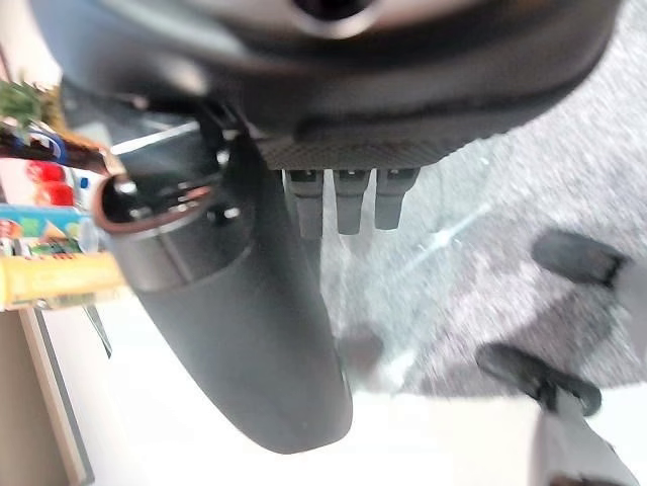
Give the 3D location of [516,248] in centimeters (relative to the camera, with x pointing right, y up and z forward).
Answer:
(36.5, 0.9, 56.8)

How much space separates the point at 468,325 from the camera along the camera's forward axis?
623 mm

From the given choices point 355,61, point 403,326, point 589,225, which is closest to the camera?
point 355,61

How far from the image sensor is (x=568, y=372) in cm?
54.1

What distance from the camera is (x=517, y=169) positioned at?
55.5 cm

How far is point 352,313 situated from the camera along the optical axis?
78.2 centimetres

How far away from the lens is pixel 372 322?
74.1cm

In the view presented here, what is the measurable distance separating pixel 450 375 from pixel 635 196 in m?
0.448

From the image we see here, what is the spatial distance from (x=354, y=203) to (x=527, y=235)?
0.555m

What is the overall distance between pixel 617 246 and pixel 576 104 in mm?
243

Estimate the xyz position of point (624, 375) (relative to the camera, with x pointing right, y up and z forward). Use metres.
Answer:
(0.509, -0.204, 0.500)

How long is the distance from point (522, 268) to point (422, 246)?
0.185 m

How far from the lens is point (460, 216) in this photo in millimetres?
612

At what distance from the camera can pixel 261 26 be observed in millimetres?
40

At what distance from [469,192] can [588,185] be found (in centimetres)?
18.1

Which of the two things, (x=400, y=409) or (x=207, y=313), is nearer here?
(x=207, y=313)

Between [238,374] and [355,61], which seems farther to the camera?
[238,374]

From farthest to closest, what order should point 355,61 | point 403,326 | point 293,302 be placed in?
point 403,326
point 293,302
point 355,61

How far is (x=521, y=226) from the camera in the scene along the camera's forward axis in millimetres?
559

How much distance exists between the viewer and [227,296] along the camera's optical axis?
0.203 feet

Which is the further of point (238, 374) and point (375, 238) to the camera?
point (375, 238)

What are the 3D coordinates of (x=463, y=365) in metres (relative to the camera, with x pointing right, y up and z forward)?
(0.297, -0.232, 0.632)

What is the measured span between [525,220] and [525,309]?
167mm
